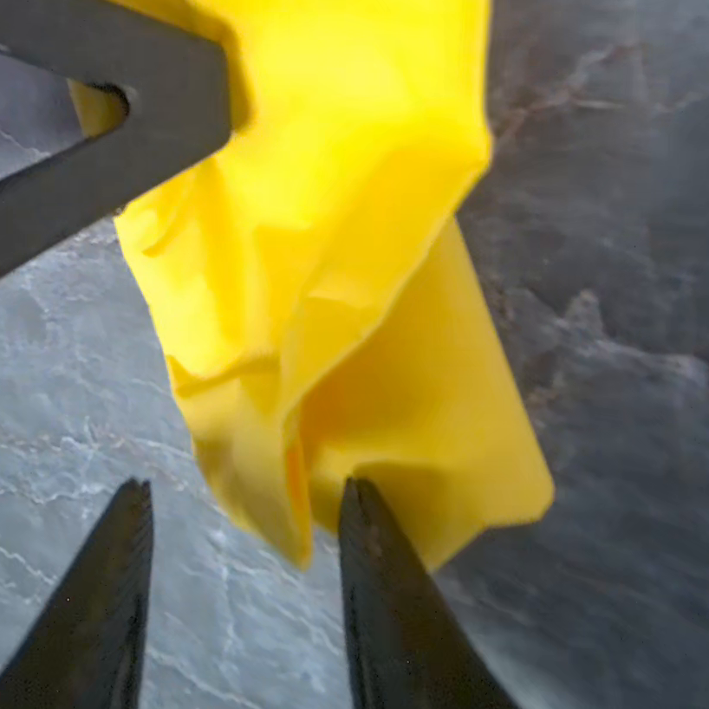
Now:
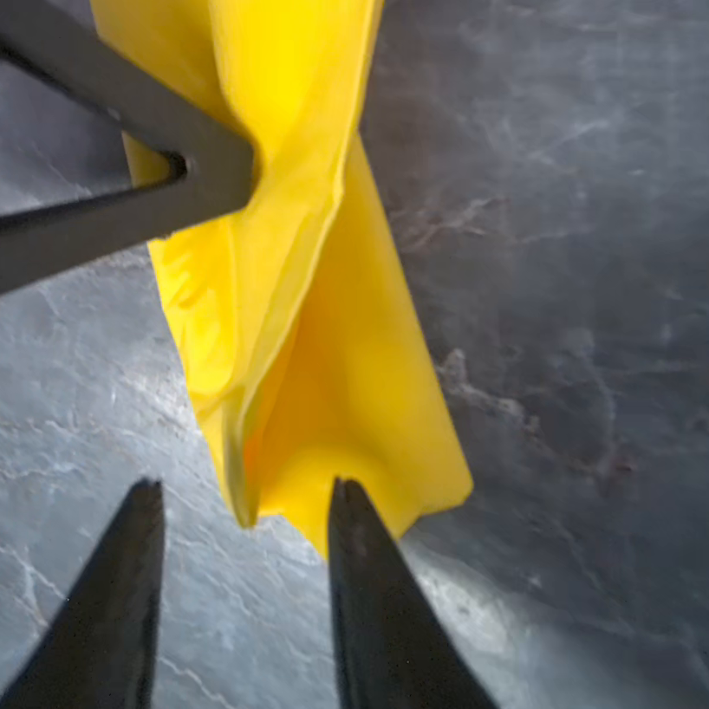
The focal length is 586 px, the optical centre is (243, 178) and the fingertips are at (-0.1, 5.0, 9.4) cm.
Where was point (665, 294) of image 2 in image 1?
out of view
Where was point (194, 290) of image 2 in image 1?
[181, 262]
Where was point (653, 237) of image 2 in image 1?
out of view
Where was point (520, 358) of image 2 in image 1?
[693, 291]
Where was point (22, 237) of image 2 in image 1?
out of view
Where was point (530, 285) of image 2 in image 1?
[699, 174]
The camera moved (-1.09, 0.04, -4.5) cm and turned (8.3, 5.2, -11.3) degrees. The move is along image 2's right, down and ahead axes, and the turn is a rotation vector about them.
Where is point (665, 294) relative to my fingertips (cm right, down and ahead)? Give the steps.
Same point in image 1: out of view, so can't triangulate
Depth ~ 11.4 cm
Right of the camera ~ 8.2 cm
Down from the camera ~ 2.1 cm
Offset = (right, down, depth) - fingertips = (8.2, 2.1, 11.4) - (-0.1, 5.0, 9.4) = (8.3, -2.9, 2.0) cm
Would closing now pinch that exact spot? no
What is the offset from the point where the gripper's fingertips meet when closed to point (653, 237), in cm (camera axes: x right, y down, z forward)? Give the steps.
Same point in image 1: out of view, so can't triangulate
Depth ~ 11.6 cm
Right of the camera = (x - centre x) * depth / focal length = (653 - 243) * 11.6 / 586 = 8.1 cm
Down from the camera = (y - centre y) * depth / focal length = (237 - 178) * 11.6 / 586 = 1.2 cm
Offset = (right, down, depth) - fingertips = (8.1, 1.2, 11.6) - (-0.1, 5.0, 9.4) = (8.2, -3.8, 2.2) cm
Would closing now pinch that exact spot? no
